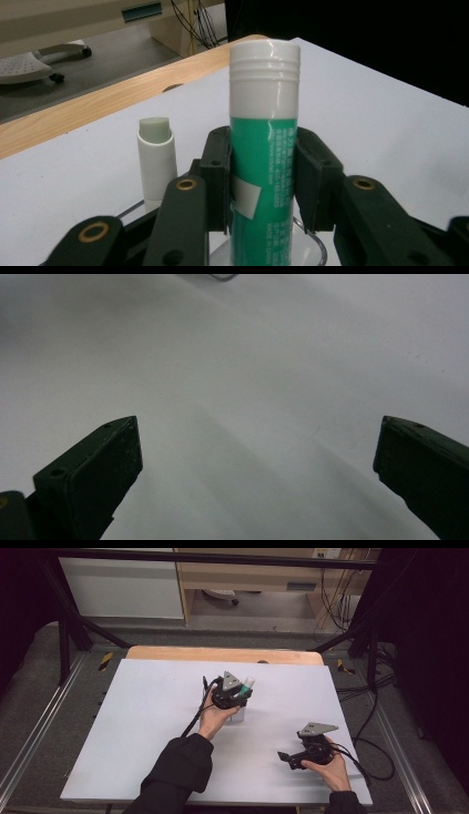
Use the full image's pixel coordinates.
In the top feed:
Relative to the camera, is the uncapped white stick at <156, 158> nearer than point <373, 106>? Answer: Yes
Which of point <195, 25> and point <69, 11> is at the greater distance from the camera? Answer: point <195, 25>
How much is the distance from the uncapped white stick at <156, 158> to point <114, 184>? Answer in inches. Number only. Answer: 6
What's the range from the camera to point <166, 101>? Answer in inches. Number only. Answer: 12
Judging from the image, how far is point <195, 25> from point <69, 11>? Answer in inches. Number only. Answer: 29
